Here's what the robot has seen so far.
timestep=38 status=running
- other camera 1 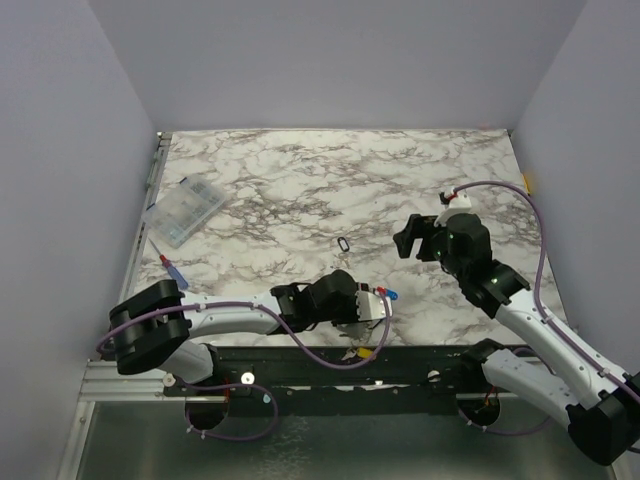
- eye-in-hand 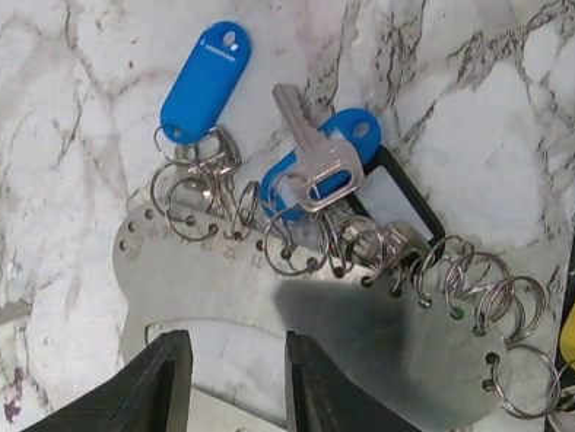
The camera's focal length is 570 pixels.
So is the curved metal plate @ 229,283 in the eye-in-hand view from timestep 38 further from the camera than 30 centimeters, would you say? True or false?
False.
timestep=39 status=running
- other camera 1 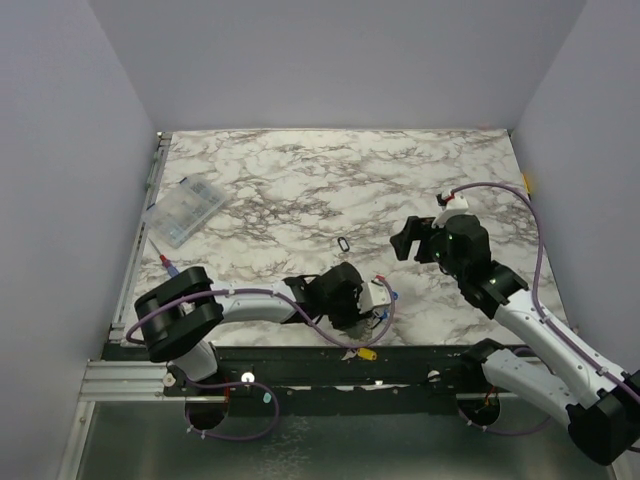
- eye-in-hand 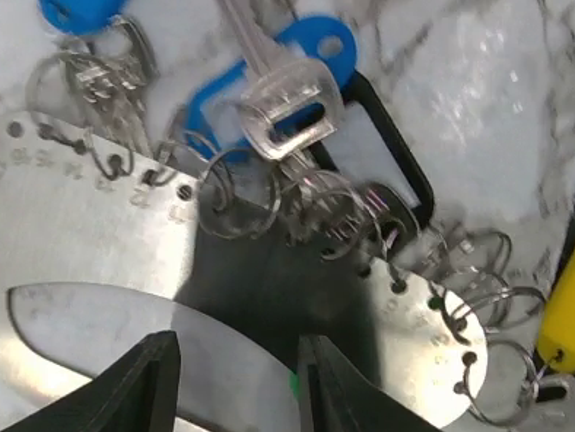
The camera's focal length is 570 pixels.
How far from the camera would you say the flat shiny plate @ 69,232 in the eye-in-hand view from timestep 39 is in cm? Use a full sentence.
From the lens, the flat shiny plate @ 69,232 in the eye-in-hand view from timestep 39 is about 15.7 centimeters away.
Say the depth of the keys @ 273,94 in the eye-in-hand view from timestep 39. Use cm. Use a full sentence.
The distance between the lens and the keys @ 273,94 in the eye-in-hand view from timestep 39 is 14.5 centimeters.
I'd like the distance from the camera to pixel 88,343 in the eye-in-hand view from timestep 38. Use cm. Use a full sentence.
In camera coordinates, pixel 88,343 in the eye-in-hand view from timestep 38 has a depth of 22.9 centimeters.
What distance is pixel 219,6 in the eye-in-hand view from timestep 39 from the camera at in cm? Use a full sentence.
Relative to the camera, pixel 219,6 in the eye-in-hand view from timestep 39 sits at a depth of 15.3 centimeters.
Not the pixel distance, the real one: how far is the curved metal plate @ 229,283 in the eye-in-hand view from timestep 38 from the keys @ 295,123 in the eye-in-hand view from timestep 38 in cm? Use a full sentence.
Taking depth into account, the curved metal plate @ 229,283 in the eye-in-hand view from timestep 38 and the keys @ 295,123 in the eye-in-hand view from timestep 38 are 6.3 centimeters apart.
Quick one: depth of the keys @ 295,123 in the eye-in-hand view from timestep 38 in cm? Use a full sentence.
The depth at the keys @ 295,123 in the eye-in-hand view from timestep 38 is 21.0 centimeters.
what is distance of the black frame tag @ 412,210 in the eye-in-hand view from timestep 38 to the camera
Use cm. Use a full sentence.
The camera sees the black frame tag @ 412,210 in the eye-in-hand view from timestep 38 at a depth of 19.5 centimeters.
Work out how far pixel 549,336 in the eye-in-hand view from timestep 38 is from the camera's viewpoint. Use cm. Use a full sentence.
Along the camera's viewing axis, pixel 549,336 in the eye-in-hand view from timestep 38 is 18.2 centimeters out.
